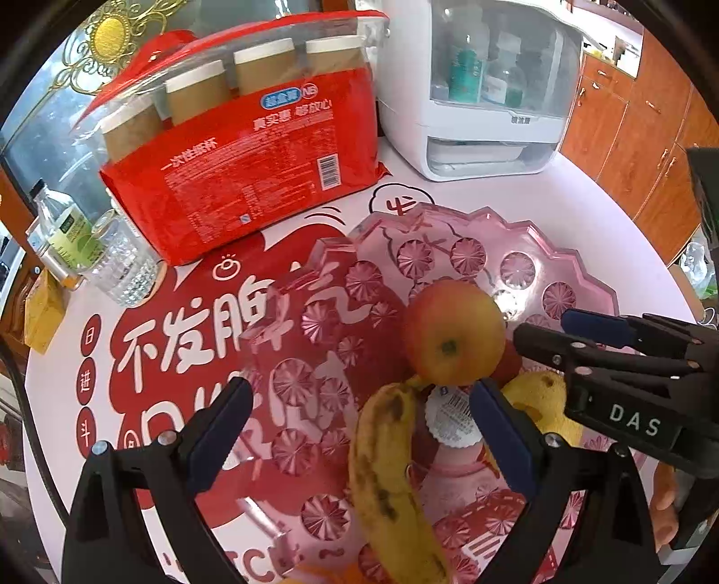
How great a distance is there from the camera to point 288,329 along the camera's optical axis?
165 millimetres

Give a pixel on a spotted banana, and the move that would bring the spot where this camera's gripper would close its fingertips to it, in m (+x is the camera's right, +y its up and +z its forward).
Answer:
(391,472), offset (0.017, -0.049, -0.011)

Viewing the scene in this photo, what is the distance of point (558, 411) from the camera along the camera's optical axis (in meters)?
0.115

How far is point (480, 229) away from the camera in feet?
0.636

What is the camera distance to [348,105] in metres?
0.213

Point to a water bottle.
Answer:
(117, 260)

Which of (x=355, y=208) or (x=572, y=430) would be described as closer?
(x=572, y=430)

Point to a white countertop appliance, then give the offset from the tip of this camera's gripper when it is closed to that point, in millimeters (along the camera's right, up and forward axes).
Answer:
(485, 90), offset (142, 272, 81)

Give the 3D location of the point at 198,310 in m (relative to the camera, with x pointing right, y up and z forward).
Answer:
(-0.160, -0.006, 0.245)

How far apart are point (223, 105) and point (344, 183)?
0.532 feet

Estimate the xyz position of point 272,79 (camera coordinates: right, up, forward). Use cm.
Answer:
(-7.3, 19.3, 17.0)

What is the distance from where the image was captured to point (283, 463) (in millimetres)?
128

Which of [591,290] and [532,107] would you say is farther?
[532,107]

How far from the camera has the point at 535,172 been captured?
1.071 ft

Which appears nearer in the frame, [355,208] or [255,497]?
[255,497]

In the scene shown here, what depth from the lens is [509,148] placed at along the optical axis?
11.36 inches

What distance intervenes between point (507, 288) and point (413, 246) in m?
0.084

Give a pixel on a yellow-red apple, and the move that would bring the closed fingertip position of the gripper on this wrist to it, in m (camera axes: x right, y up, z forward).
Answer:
(454,332), offset (0.055, 0.019, 0.019)

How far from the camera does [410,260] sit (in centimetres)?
20.4

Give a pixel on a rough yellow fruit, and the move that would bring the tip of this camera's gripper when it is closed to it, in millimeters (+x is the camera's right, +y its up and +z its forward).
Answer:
(539,400), offset (104, -19, -5)

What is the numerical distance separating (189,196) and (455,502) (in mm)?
336

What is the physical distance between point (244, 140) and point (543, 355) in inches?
10.59

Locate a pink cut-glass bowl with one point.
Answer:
(450,215)
